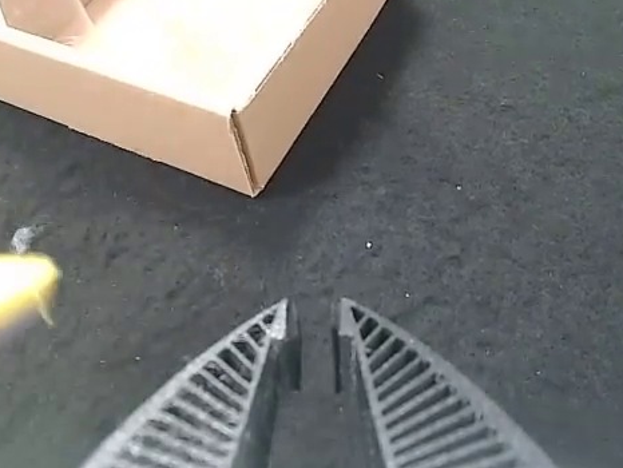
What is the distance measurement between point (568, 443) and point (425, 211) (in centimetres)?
9.8

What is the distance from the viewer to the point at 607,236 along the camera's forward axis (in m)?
0.225

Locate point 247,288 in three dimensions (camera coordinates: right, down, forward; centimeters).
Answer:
(-2.4, 2.1, 23.2)

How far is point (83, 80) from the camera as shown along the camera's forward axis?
9.74 inches

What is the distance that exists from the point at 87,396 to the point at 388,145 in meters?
0.153

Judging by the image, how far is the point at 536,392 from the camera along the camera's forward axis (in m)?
0.198

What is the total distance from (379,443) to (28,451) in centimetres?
16.1

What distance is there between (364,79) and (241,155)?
0.083 meters

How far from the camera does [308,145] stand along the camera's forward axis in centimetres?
26.8

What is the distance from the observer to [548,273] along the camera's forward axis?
220mm

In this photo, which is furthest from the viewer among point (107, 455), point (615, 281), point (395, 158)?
point (395, 158)

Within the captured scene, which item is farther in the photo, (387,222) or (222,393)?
(387,222)

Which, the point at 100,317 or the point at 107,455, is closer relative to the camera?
the point at 107,455

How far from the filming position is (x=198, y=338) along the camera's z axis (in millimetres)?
223

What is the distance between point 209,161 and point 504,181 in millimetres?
121

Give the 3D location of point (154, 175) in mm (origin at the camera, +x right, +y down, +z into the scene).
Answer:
(-68, -25, 268)

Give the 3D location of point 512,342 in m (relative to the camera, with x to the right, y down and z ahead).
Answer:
(0.070, 0.038, 0.208)

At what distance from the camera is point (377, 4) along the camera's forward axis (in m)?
0.306

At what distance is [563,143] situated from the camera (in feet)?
0.821

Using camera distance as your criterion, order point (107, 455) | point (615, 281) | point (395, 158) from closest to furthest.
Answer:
point (107, 455)
point (615, 281)
point (395, 158)

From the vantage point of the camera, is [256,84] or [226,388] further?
[256,84]

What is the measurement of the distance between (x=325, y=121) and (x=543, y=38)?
113mm

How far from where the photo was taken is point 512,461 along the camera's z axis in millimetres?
86
